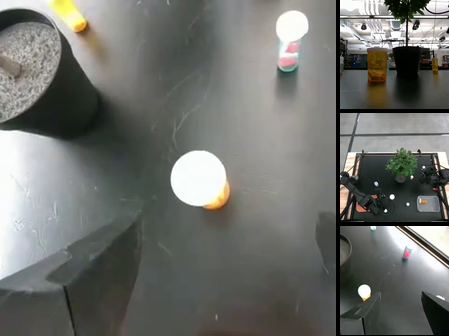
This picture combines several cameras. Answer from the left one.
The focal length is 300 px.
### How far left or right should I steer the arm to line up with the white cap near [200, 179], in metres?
Left 0.013 m.

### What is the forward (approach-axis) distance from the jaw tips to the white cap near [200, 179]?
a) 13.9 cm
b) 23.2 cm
a) 13.9 cm

